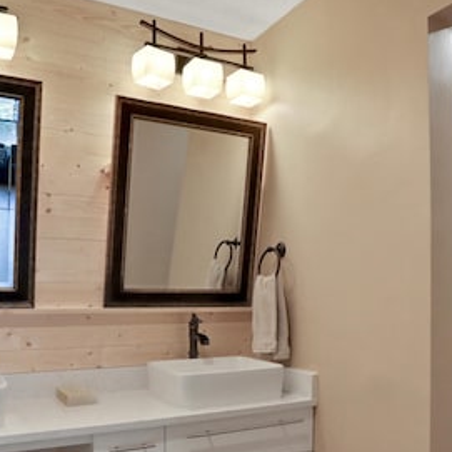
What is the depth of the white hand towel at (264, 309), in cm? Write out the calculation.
Edge pixels: (264, 274), (264, 355)
True size: about 36.4 cm
Size in pixels = 355 - 274 = 81 px
Focal length: about 530 px
Depth = focal length * true size / size in pixels = 530 * 36.4 / 81 = 238.2 cm
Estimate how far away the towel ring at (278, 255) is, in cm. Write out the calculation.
Edge pixels: (283, 242), (257, 274)
True size: about 19.5 cm
Size in pixels = sqrt((283 - 257)^2 + (274 - 242)^2) = 41 px
Depth = focal length * true size / size in pixels = 530 * 19.5 / 41 = 252.1 cm
